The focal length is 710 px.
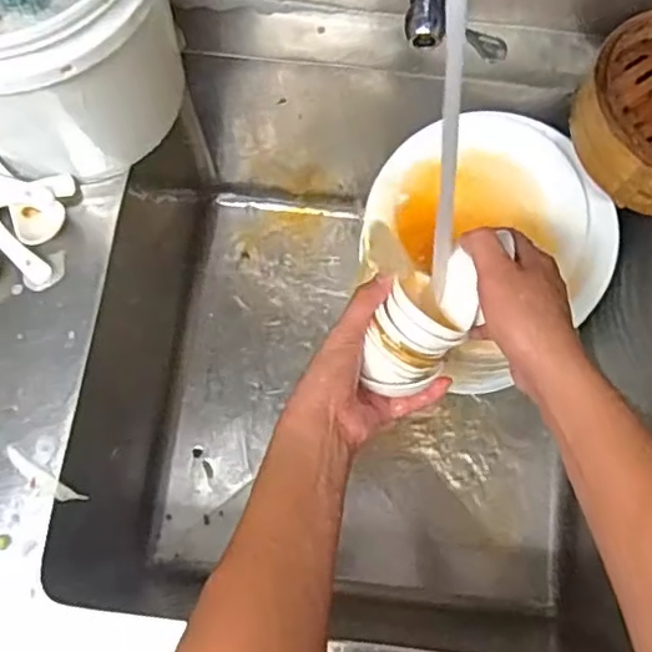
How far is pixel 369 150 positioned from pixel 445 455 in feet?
1.270

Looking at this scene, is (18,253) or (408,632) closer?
(18,253)

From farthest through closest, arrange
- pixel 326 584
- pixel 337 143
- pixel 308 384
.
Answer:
pixel 337 143
pixel 308 384
pixel 326 584

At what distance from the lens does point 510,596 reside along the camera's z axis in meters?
0.819

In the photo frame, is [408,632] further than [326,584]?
Yes

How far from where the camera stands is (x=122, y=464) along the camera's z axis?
809 mm

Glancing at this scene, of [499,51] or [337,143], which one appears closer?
[499,51]

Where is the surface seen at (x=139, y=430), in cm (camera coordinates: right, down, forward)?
(-21.7, 12.1, 83.0)

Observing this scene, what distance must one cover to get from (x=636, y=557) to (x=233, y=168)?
730mm

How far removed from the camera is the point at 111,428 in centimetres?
80.4

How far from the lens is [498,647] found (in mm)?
786

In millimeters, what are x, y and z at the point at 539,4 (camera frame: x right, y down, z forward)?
(199, -301, 642)

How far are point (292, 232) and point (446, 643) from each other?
0.519m

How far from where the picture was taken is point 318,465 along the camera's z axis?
1.571 feet

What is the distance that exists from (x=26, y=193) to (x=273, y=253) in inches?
14.81

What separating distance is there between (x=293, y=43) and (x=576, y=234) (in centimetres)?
32.7

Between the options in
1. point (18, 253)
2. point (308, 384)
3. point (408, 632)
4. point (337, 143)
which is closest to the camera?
point (308, 384)

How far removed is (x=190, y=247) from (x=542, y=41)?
1.545ft

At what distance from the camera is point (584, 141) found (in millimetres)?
598

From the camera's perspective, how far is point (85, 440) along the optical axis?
2.547ft

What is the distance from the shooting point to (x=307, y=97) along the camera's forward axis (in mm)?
895

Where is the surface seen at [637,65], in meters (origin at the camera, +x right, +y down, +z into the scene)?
(0.272, -0.228, 0.602)

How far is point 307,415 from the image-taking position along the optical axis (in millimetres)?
495
